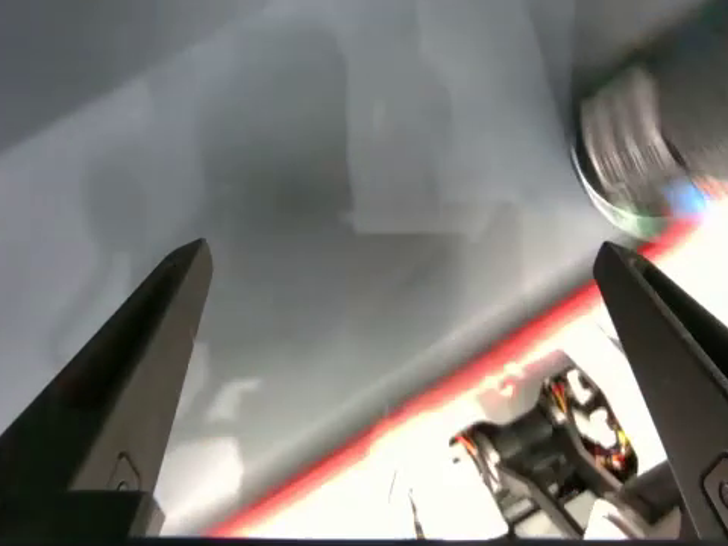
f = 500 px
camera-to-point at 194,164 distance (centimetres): 18
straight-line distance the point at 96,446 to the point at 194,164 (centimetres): 12
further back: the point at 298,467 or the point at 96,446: point at 298,467
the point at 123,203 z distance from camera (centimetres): 17
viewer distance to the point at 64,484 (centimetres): 7
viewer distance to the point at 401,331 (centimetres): 17
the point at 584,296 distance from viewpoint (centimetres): 18
